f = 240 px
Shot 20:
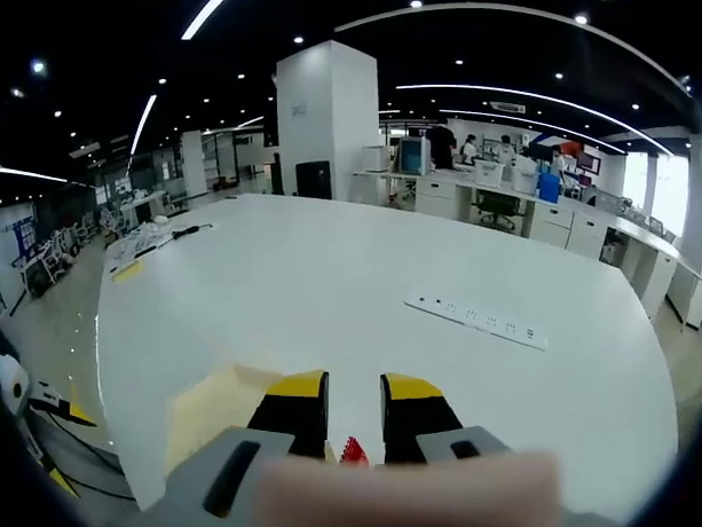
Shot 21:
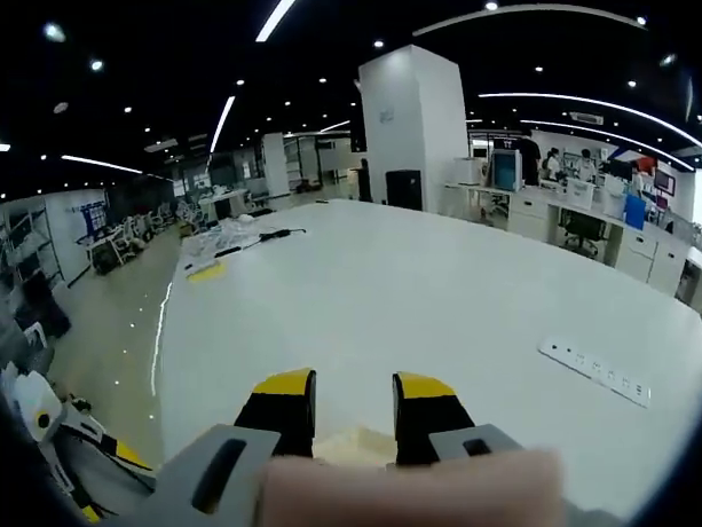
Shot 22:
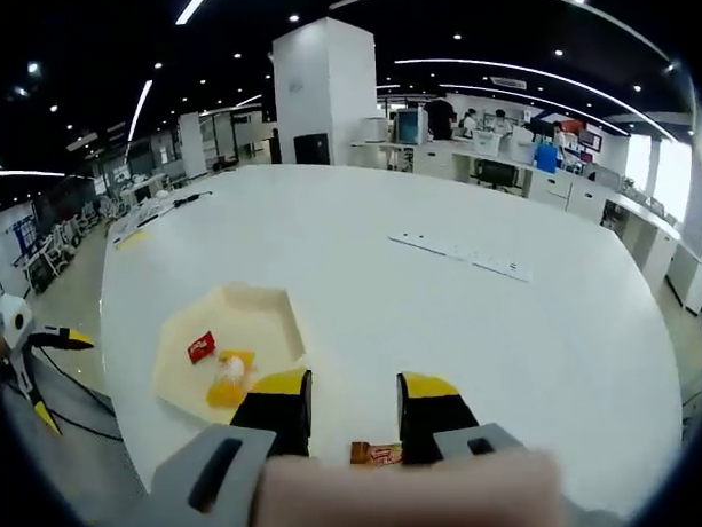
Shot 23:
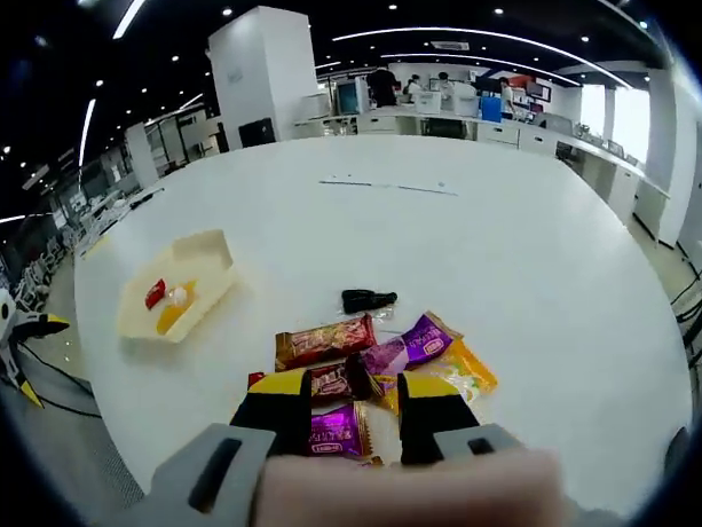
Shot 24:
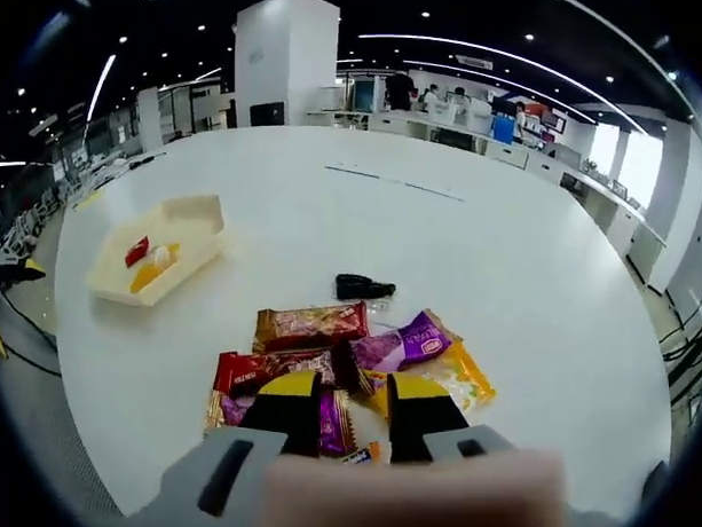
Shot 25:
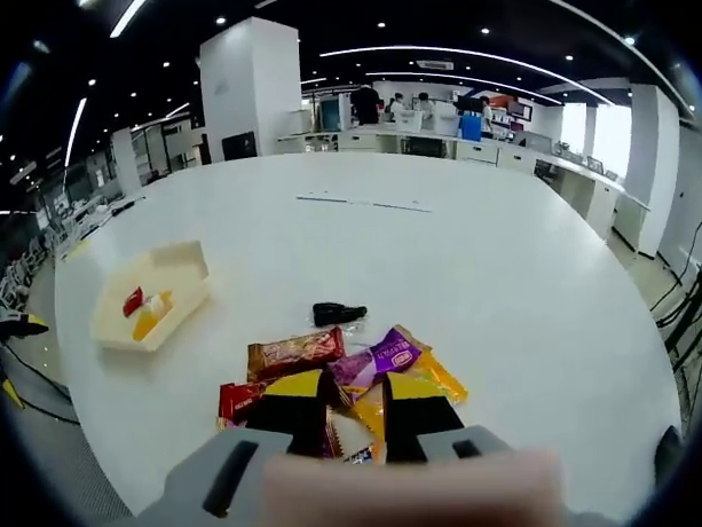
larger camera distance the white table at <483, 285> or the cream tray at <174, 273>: the cream tray
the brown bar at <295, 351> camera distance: 181 mm
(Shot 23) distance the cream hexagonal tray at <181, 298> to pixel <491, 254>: 365 mm
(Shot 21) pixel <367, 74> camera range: 2605 mm
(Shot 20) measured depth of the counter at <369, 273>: 568 mm
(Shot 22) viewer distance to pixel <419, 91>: 5180 mm
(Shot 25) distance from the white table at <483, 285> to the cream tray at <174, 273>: 417 mm
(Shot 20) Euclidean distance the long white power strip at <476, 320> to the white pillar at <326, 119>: 2885 mm
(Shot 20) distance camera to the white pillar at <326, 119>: 2549 mm
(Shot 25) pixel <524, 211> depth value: 433 mm
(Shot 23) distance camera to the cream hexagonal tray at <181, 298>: 221 mm
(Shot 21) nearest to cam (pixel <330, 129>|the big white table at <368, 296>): the big white table at <368, 296>
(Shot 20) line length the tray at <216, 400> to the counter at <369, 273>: 421 mm
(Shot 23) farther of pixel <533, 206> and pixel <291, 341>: pixel <533, 206>
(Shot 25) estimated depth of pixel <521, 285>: 243 mm
